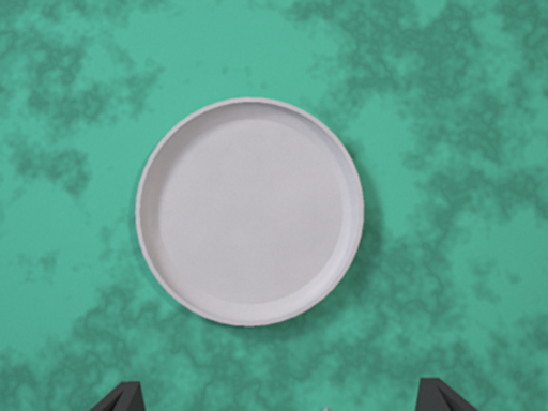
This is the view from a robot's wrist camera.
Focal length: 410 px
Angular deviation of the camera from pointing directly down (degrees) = 6 degrees
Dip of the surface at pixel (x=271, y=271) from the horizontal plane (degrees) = 0 degrees
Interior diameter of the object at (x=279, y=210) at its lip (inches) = 5.3 in
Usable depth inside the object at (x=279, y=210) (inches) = 0.3 in
